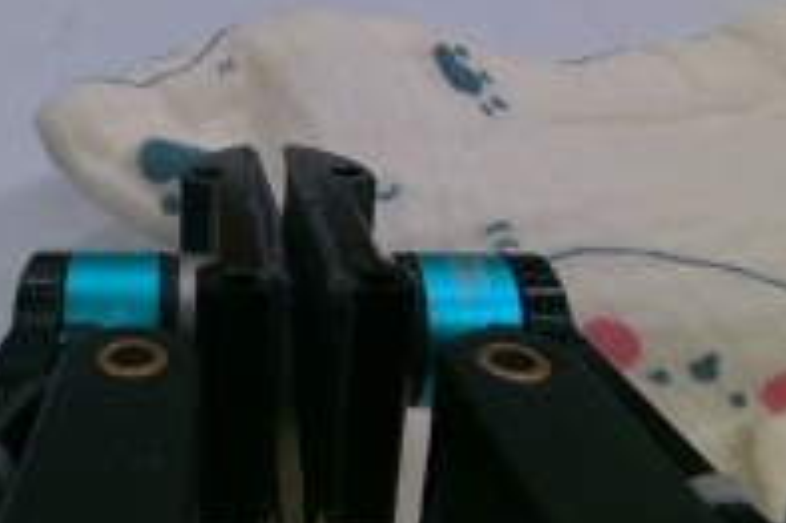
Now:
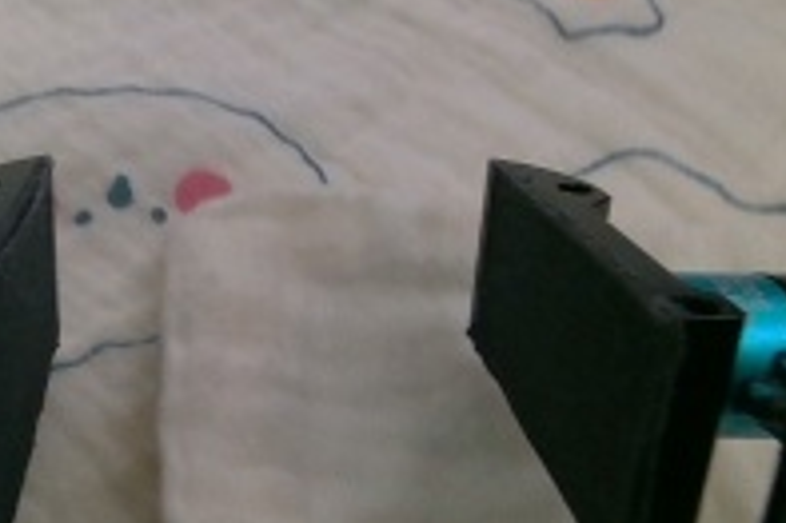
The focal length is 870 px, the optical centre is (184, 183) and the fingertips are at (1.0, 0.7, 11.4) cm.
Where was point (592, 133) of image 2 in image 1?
out of view
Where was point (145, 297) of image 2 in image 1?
[732, 464]
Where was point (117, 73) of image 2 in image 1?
[716, 247]
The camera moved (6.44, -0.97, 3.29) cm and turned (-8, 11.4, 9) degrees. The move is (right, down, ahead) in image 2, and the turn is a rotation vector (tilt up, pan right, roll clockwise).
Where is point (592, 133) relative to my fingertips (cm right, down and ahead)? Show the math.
Match in image 1: out of view, so can't triangulate
Estimated depth ≈ 14.1 cm
Right of the camera = (x - centre x) · depth / focal length = (592 - 184) · 14.1 / 870 = 6.6 cm
Down from the camera = (y - centre y) · depth / focal length = (133 - 183) · 14.1 / 870 = -0.8 cm
Offset = (right, down, depth) - fingertips = (6.6, -0.8, 14.1) - (1.0, 0.7, 11.4) = (5.6, -1.5, 2.7) cm
Would the fingertips close on that exact spot? no
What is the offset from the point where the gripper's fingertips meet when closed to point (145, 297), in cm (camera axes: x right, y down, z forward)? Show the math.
Match in image 1: (732, 464)
Lens distortion: small
Corrected for the turn = (732, 464) rotated by (8, -11.4, -9) degrees = (527, 250)
Shift in x = 527 - 145 = 382 px
Pixels from centre = 527 - 184 = 343 px
Depth = (focal length · move right - pixels from centre · move ahead) / shift = (870 · 6.44 - 343 · 3.29) / 382 = (5602.8 - 1128.47) / 382 = 4474.33 / 382 = 11.7 cm
Right of the camera = (x - centre x) · depth / focal length = (145 - 184) · 11.7 / 870 = -0.5 cm
Down from the camera = (y - centre y) · depth / focal length = (297 - 183) · 11.7 / 870 = 1.5 cm
Offset = (right, down, depth) - fingertips = (-0.5, 1.5, 11.7) - (1.0, 0.7, 11.4) = (-1.5, 0.8, 0.3) cm
Would the fingertips close on that exact spot? yes
